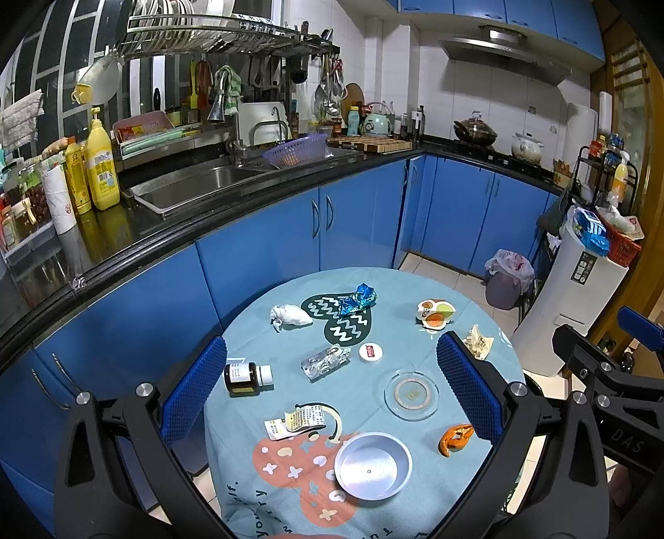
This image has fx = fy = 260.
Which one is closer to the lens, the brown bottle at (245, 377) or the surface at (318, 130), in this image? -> The brown bottle at (245, 377).
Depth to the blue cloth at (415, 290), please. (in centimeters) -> 54.6 centimetres.
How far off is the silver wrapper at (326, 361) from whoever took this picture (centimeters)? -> 36.2 centimetres.
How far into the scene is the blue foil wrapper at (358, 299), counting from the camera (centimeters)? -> 48.6 centimetres.
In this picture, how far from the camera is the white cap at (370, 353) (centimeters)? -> 39.2 centimetres.
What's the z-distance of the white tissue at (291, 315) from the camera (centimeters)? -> 43.4 centimetres.
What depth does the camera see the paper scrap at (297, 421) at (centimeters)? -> 28.9 centimetres.
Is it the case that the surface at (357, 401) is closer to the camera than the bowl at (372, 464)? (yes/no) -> No.
